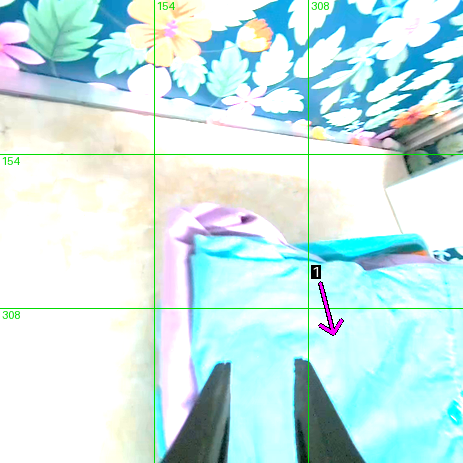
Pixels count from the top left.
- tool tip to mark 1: 4 in.
